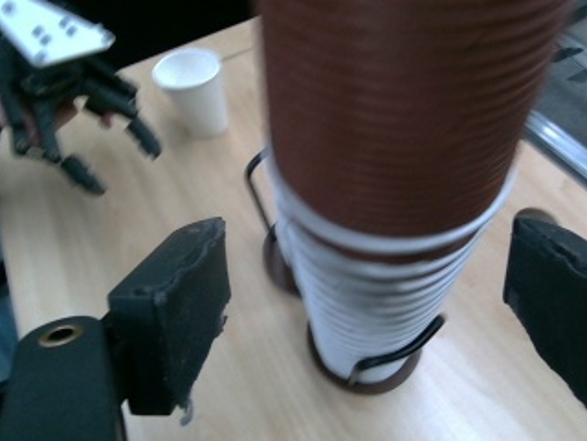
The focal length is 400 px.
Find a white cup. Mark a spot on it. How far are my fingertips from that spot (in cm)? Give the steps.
Where the fingertips would meet: at (366, 243), depth: about 11.2 cm
White cup: at (188, 70), depth: about 49.9 cm
Forward = object depth - fingertip depth = 49.9 - 11.2 = 38.7 cm
Right of the fingertips: about -19.3 cm
Down from the fingertips: about -19.4 cm
Total distance = sqrt(forward^2 + right^2 + down^2) = sqrt(38.7^2 + (-19.3)^2 + (-19.4)^2) = 47.4 cm
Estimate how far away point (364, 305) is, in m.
0.17
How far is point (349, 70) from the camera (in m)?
0.09
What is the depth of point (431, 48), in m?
0.08
